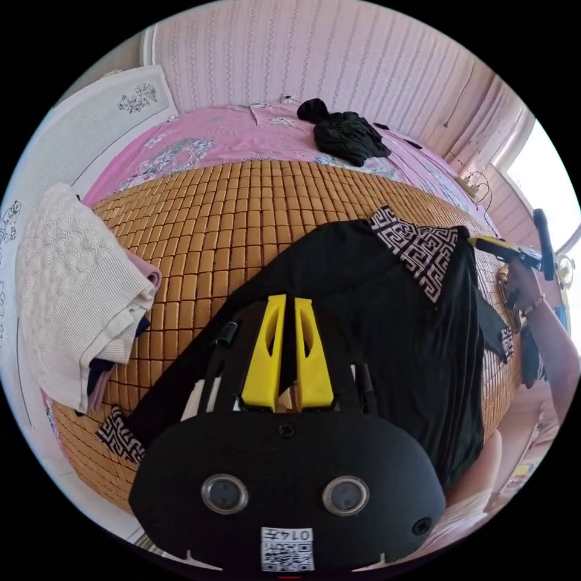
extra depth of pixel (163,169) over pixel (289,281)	10.0 centimetres
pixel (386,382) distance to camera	19.6 centimetres
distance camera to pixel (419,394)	19.4 centimetres
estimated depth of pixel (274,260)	24.0 centimetres
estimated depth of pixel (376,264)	25.6 centimetres
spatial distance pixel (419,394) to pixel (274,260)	30.5 centimetres
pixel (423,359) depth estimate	21.5 centimetres
